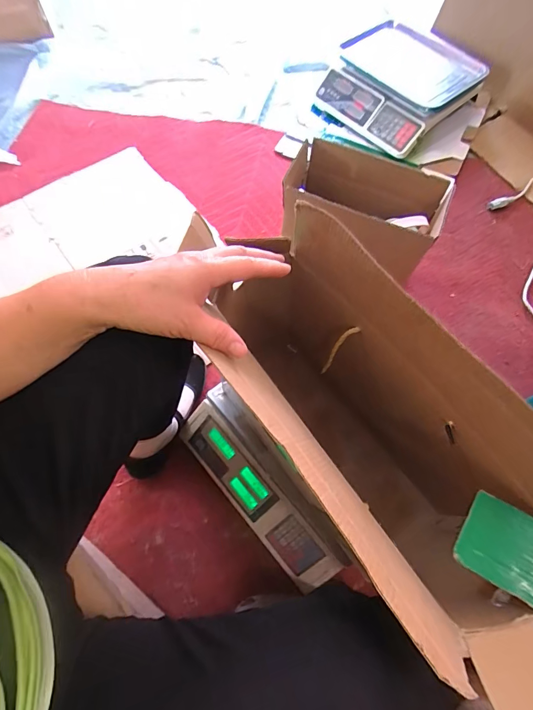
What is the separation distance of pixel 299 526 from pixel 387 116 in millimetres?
1029

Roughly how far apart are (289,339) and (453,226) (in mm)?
566

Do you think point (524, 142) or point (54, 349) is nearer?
point (54, 349)

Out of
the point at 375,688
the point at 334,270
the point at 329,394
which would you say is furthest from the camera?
the point at 329,394

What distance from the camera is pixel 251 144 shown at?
1.029 meters

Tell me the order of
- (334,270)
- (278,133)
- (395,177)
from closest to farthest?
(334,270), (395,177), (278,133)

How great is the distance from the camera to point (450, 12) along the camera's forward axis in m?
1.121

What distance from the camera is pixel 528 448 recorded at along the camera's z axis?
30.4cm

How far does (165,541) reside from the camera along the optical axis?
0.643m

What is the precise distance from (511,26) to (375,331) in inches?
54.26

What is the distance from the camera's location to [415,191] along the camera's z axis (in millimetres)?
714

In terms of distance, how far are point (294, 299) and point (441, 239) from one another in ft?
1.904

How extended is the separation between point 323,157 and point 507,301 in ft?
1.707

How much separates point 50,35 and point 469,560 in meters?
1.867

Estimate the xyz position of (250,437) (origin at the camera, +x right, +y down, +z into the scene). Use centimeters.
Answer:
(-2.6, 13.1, 60.9)

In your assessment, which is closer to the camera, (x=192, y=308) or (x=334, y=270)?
(x=192, y=308)

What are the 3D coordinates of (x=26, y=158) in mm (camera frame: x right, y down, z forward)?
(-648, -533, 1040)

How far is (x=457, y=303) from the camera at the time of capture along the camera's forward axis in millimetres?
845

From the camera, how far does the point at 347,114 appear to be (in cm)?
105.3

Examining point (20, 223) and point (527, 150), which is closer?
point (20, 223)

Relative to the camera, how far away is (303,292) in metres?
0.480

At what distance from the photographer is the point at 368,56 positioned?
1117mm

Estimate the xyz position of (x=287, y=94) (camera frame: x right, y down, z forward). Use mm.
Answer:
(61, -770, 1137)
